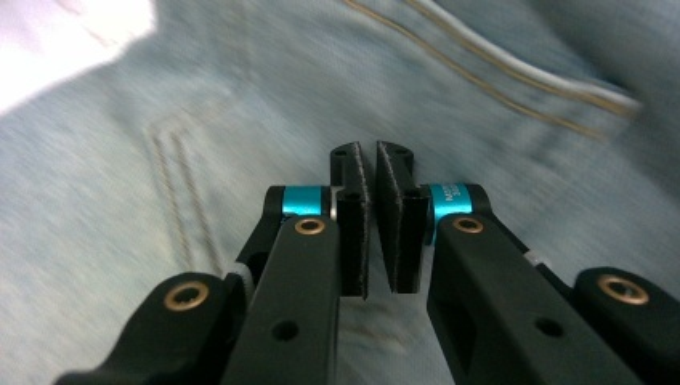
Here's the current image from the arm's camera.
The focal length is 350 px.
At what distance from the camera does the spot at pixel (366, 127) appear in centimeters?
~13.6 cm

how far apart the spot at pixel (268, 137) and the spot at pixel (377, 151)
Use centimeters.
~4.9 cm

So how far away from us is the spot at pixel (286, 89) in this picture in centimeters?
~14.6 cm

